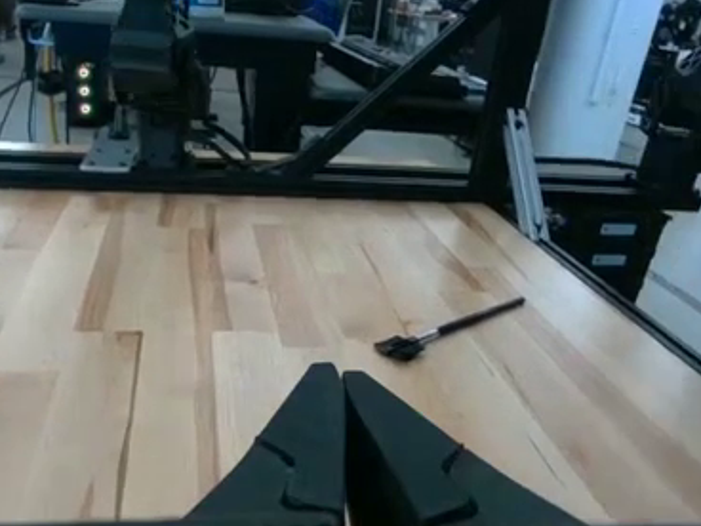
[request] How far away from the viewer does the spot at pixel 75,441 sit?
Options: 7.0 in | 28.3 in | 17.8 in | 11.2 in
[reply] 11.2 in
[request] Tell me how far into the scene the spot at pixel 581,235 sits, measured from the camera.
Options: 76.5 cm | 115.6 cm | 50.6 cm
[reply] 76.5 cm
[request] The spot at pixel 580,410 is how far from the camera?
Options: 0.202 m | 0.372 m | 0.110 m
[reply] 0.372 m
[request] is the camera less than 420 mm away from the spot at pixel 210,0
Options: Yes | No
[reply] No
